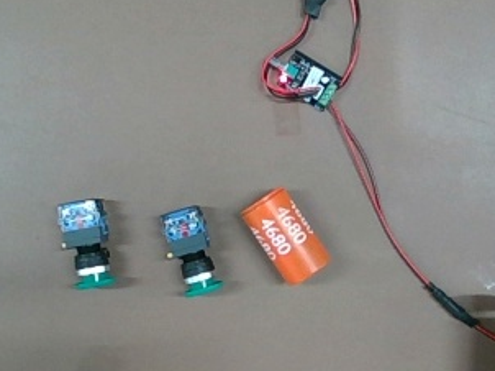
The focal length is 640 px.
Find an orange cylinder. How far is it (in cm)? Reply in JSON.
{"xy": [282, 232], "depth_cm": 54.9}
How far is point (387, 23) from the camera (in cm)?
57.3
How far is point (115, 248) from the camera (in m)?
0.587
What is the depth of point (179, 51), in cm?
56.9
